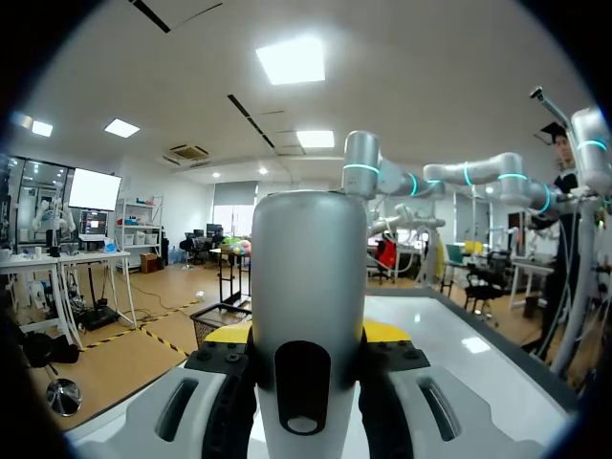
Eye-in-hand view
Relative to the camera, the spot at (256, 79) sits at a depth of 1.7 metres.
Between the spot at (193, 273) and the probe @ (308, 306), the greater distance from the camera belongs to the spot at (193, 273).
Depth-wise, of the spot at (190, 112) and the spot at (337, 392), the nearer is the spot at (337, 392).
